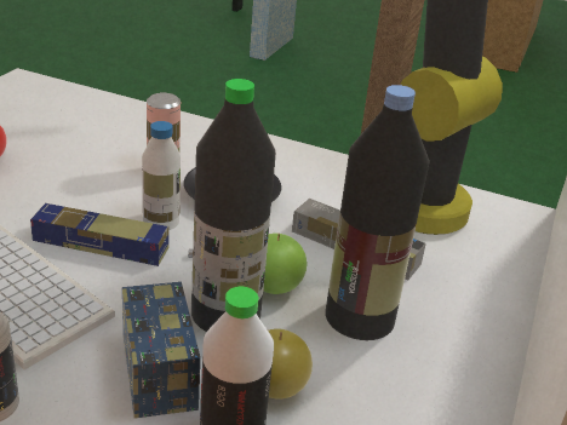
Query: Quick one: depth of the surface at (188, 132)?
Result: 1350 millimetres
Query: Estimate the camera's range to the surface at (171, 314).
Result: 822 millimetres
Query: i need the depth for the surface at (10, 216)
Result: 1082 millimetres
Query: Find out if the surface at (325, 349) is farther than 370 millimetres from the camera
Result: yes
